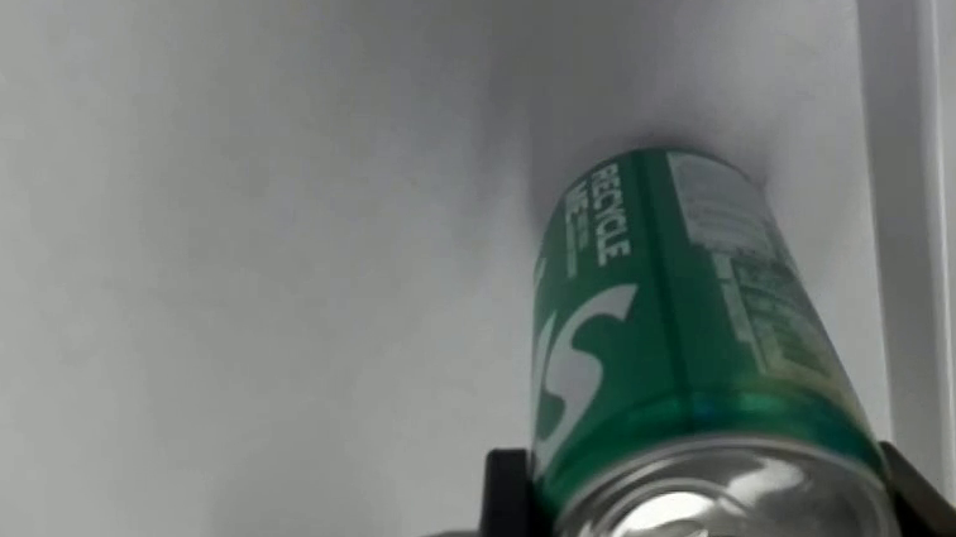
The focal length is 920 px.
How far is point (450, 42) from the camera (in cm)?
21.2
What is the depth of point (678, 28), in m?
0.210
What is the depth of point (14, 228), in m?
0.235
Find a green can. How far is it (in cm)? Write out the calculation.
Pixel: (711, 489)
Edges: (534, 438), (855, 396)
Apparent span = √((855 - 534)² + (438 - 396)²) = 324 px
Real span ≈ 5.1 cm
Distance = focal length × real span / apparent span = 920 × 5.1 / 324 = 14.5 cm
